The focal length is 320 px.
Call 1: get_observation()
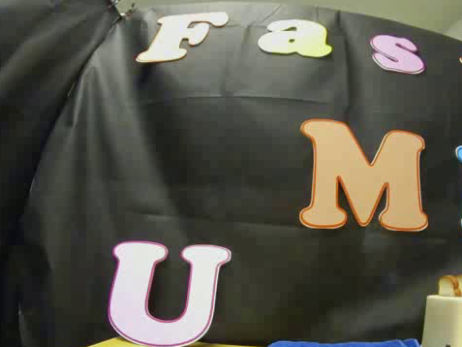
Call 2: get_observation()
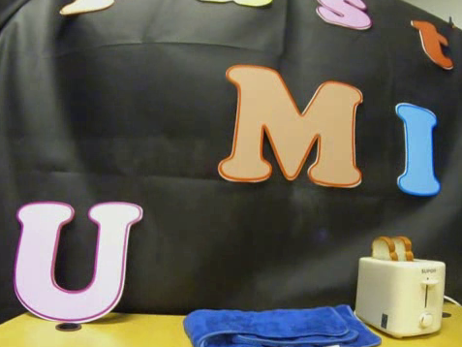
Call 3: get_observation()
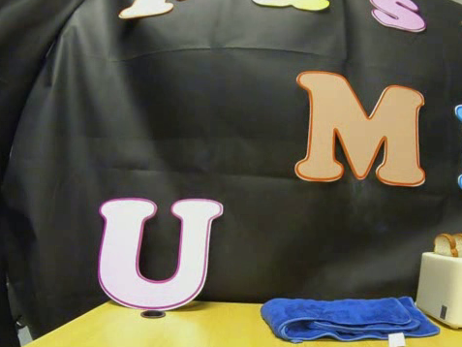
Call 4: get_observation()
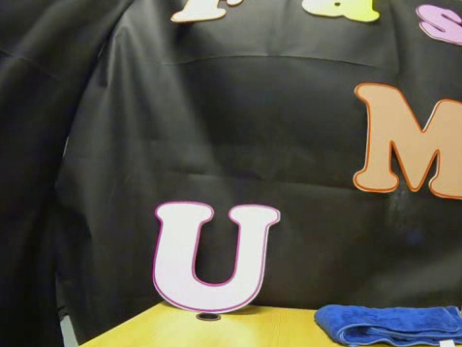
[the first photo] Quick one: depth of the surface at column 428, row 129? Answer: 0.770 m
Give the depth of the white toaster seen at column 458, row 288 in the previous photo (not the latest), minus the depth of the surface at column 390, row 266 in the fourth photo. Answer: -0.233 m
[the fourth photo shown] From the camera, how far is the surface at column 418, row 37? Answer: 0.734 m
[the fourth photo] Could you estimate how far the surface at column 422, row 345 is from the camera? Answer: 0.382 m
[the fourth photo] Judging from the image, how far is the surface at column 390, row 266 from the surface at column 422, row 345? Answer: 0.290 m
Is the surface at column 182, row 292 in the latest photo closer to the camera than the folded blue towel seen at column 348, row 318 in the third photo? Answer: no
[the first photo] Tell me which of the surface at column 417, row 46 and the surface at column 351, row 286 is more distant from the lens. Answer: the surface at column 417, row 46
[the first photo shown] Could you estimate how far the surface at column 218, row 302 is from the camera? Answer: 0.683 m
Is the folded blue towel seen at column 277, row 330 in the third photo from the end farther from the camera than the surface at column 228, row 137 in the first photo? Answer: no
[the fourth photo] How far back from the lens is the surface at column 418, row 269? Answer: 0.638 m
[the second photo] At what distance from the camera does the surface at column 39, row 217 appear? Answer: 0.603 m
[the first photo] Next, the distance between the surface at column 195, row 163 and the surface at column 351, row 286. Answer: 0.526 m
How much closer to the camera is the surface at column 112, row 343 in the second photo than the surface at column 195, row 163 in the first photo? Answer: 0.392 m
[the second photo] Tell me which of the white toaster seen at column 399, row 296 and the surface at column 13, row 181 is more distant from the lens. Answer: the surface at column 13, row 181
